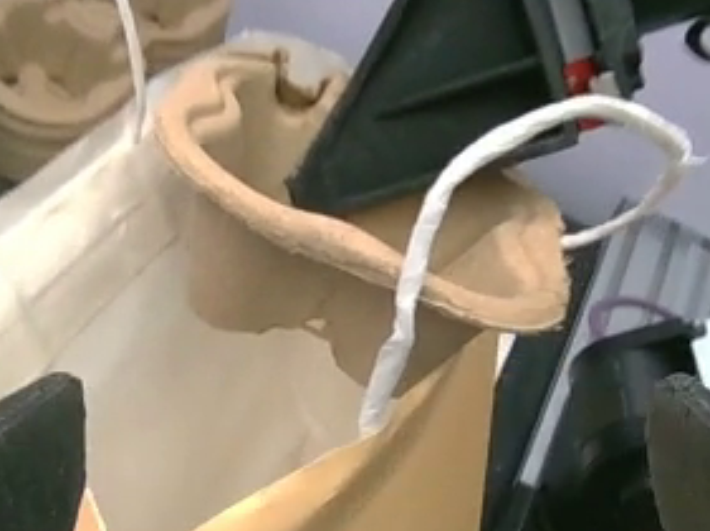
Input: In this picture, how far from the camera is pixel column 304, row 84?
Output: 28.9 centimeters.
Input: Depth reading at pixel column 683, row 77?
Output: 69.8 centimeters.
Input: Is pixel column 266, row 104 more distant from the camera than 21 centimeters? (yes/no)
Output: Yes.
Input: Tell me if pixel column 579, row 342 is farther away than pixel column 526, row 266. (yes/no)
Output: Yes.
